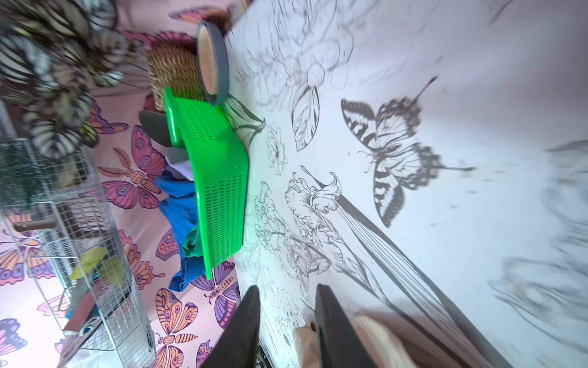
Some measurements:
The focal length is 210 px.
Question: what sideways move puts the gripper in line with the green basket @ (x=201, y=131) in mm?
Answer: Taken left-right from the claw, the green basket is located 145 mm to the left.

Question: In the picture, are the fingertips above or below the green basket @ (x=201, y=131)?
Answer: The fingertips appear below the green basket @ (x=201, y=131) in the picture.

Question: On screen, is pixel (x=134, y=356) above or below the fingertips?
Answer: Pixel (x=134, y=356) appears below the fingertips in the picture.

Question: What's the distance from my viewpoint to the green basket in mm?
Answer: The camera sees the green basket at a depth of 334 mm.

